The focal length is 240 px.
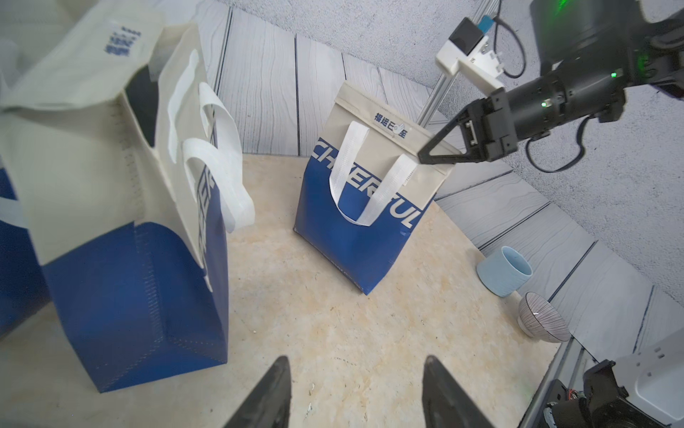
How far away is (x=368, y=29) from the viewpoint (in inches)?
22.58

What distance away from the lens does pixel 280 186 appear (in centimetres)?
52.1

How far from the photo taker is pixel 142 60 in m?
0.110

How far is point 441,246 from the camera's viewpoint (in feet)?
2.140

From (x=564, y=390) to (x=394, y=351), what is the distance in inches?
14.97

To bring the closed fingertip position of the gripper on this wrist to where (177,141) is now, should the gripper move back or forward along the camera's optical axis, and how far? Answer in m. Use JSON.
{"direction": "forward", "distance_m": 0.035}

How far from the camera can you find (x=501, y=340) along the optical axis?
1.685 ft

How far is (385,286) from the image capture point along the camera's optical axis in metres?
0.470

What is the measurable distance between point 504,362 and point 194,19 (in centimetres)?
79.5

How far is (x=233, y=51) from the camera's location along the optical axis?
0.434m

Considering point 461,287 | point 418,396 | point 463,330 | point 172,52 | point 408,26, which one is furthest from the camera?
point 408,26

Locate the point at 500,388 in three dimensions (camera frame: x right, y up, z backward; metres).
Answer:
(0.269, -0.272, -0.433)

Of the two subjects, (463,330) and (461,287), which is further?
(461,287)

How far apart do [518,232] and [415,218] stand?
0.541m

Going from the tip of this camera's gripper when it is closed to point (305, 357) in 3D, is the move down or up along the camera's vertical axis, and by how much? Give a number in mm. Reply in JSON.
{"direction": "down", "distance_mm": 114}

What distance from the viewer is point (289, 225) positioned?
1.507 feet

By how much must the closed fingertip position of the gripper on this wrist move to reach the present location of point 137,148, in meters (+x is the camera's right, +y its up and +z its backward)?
(-0.091, 0.082, -0.007)

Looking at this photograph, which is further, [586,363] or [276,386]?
[586,363]

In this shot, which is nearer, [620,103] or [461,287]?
[620,103]

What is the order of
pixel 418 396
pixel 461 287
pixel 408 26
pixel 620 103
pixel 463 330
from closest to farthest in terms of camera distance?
1. pixel 620 103
2. pixel 418 396
3. pixel 463 330
4. pixel 461 287
5. pixel 408 26

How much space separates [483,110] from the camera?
0.266m

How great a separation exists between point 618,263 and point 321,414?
73.7 cm

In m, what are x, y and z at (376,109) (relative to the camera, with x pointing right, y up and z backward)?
(0.034, 0.146, -0.318)

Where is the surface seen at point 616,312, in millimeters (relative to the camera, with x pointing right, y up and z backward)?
(637, -190, -574)

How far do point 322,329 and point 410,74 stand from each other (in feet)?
2.384

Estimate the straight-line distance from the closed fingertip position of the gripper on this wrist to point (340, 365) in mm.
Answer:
274

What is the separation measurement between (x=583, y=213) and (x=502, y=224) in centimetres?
17.6
